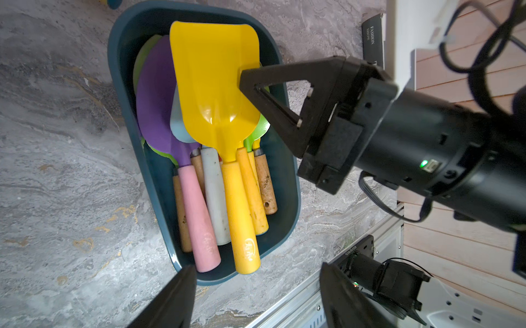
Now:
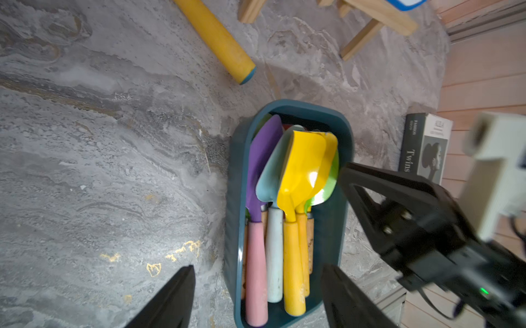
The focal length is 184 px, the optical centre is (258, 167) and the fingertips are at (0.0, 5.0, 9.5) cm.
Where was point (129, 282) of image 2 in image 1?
[57, 263]
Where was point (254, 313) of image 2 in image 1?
[200, 259]
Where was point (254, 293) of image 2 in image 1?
[195, 240]
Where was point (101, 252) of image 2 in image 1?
[5, 239]
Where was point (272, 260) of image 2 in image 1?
[212, 204]
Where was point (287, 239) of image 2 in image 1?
[227, 179]
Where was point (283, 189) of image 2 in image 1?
[205, 123]
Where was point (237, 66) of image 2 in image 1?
out of view
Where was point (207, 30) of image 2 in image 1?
out of view
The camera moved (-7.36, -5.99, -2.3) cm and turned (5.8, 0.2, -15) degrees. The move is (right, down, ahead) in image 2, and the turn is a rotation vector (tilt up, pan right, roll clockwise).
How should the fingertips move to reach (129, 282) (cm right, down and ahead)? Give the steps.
In image 1: (57, 263)
Lens distortion: small
Without the rotation = (57, 263) rotated by (-5.8, -0.2, 15) degrees = (25, 228)
Disparity in x = 25 - 129 = -104 px
Pixels from centre = 25 - 258 = -233 px
Depth = (focal length · move right - pixels from centre · move ahead) / disparity = (184 · (-7.36) - (-233) · (-2.3)) / (-104) = (-1354.24 - 535.9) / (-104) = -1890.14 / (-104) = 18.2 cm
Right of the camera ≈ -12.7 cm
Down from the camera ≈ 10.7 cm
Offset = (right, down, depth) - fingertips = (-12.7, 10.7, 18.2) - (0.0, 5.0, 9.5) = (-12.7, 5.7, 8.7) cm
Between the fingers? no
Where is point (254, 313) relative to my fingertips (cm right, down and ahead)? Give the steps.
In image 1: (200, 259)
Lens distortion: small
Without the rotation = (200, 259) rotated by (-5.8, -0.2, 15) degrees = (171, 264)
Disparity in x = 171 - 254 = -83 px
Pixels from centre = 171 - 258 = -87 px
Depth = (focal length · move right - pixels from centre · move ahead) / disparity = (184 · (-7.36) - (-87) · (-2.3)) / (-83) = (-1354.24 - 200.1) / (-83) = -1554.34 / (-83) = 18.7 cm
Right of the camera ≈ -0.3 cm
Down from the camera ≈ 13.9 cm
Offset = (right, down, depth) - fingertips = (-0.3, 13.9, 18.7) - (0.0, 5.0, 9.5) = (-0.3, 8.9, 9.2) cm
Between the fingers? no
